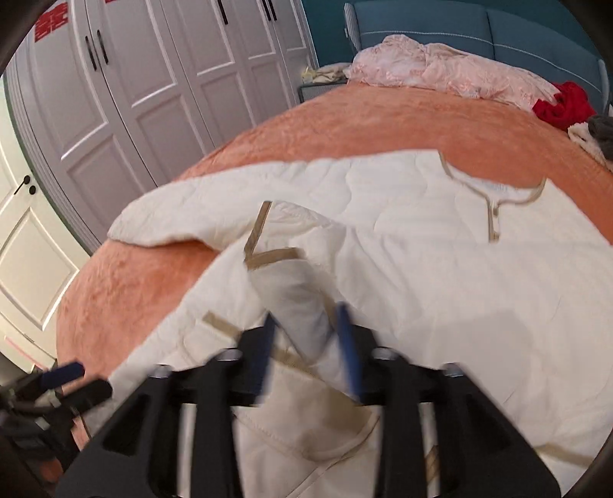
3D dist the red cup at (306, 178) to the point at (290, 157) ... red cup not found
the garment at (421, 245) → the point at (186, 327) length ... 0.23 m
